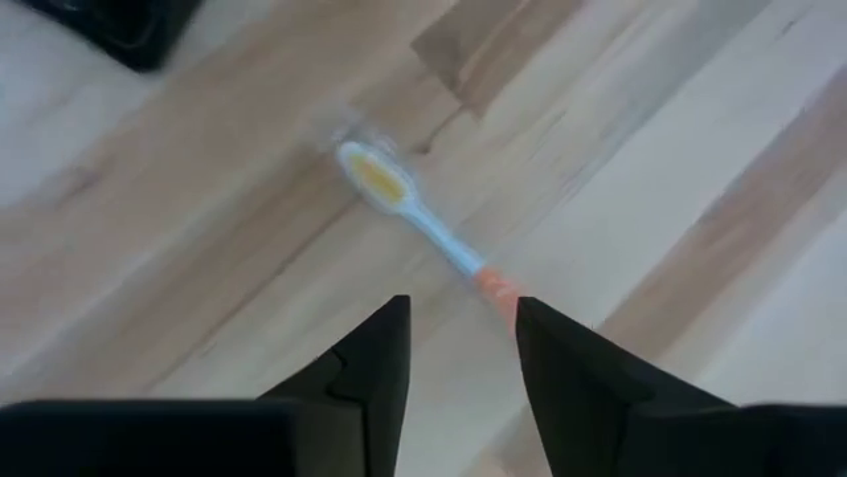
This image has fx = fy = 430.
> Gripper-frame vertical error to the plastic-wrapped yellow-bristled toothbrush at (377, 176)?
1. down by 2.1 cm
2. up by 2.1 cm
2. up by 2.1 cm
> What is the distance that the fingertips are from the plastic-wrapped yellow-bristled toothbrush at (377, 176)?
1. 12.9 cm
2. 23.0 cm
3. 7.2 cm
3. 7.2 cm
